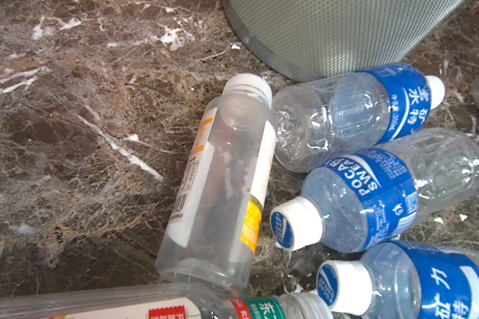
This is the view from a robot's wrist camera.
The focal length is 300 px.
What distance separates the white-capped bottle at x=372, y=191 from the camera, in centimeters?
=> 19.1
